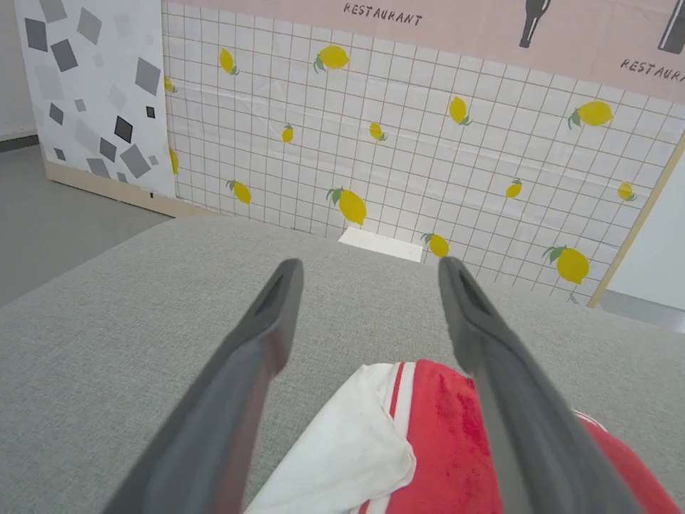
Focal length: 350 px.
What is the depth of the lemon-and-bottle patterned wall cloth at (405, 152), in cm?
88.1
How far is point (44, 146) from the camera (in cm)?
113.8
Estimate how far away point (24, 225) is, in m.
0.982
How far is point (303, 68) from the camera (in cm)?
83.2
